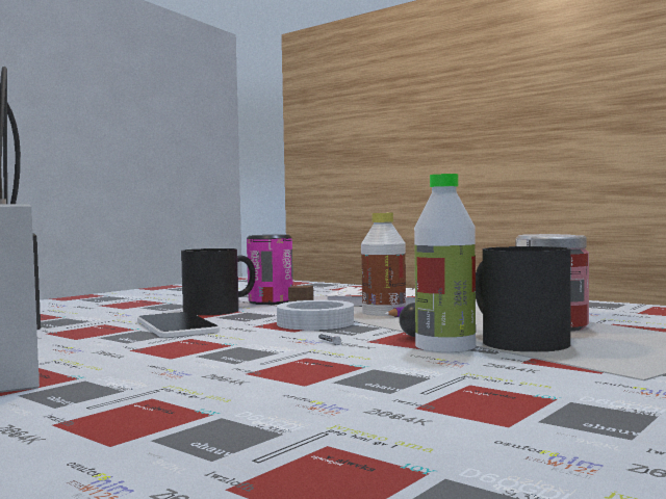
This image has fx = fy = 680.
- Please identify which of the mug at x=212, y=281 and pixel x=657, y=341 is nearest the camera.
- pixel x=657, y=341
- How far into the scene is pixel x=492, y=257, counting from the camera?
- 70.4 centimetres
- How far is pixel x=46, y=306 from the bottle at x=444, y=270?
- 73.5 centimetres
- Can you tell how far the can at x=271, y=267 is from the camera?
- 107.1 centimetres
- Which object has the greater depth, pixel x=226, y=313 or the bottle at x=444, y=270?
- pixel x=226, y=313
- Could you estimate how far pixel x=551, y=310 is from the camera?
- 68.5 centimetres
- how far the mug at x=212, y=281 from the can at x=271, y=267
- 11.9 centimetres
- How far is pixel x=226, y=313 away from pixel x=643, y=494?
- 72.2 centimetres
